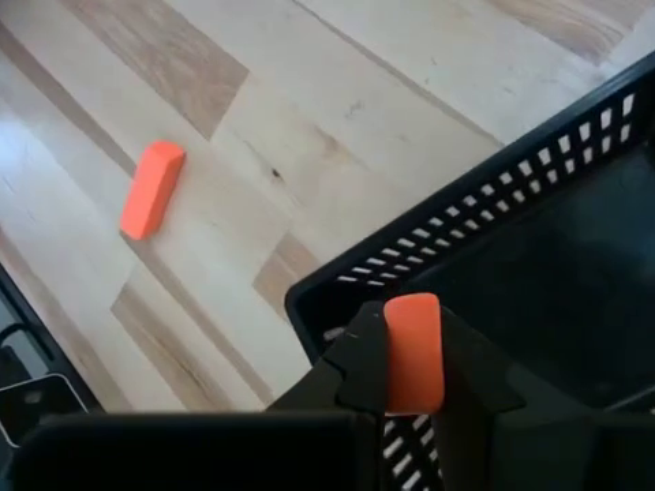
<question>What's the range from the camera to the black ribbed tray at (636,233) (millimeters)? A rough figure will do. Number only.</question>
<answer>158</answer>
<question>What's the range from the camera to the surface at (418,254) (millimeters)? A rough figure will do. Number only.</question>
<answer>179</answer>
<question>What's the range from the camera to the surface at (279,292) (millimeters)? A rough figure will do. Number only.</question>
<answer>235</answer>
